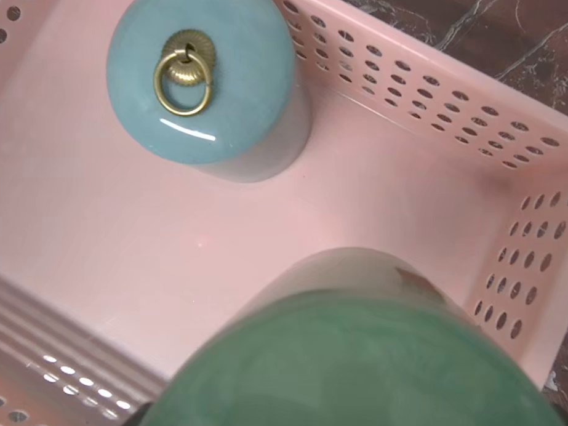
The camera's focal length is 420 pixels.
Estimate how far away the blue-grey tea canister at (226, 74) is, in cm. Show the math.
Real size: about 7.8 cm
Opposite edges: (113, 108), (294, 54)
Apparent size = sqrt((294 - 113)^2 + (108 - 54)^2) = 189 px
Distance = focal length * real size / apparent size = 420 * 7.8 / 189 = 17.3 cm
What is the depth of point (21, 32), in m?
0.256
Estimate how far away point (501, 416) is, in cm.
6.2
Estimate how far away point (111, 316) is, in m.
0.247
